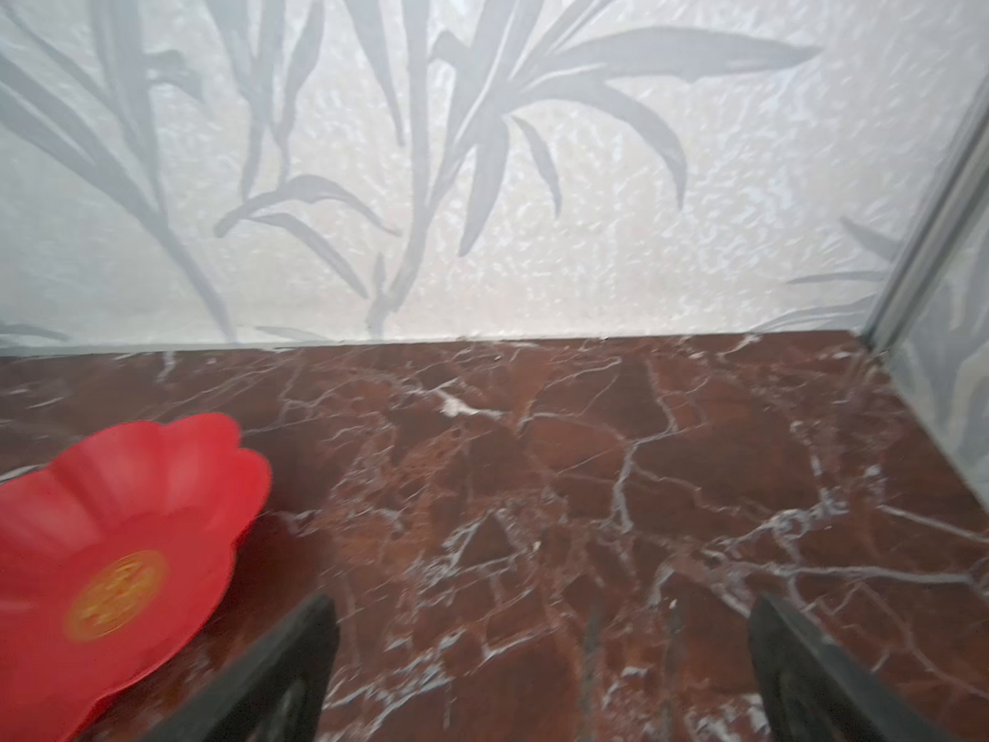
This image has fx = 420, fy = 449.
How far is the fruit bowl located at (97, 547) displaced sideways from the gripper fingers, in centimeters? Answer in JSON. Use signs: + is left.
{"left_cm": 36.0}
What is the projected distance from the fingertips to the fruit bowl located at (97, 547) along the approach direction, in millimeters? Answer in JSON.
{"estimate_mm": 189}
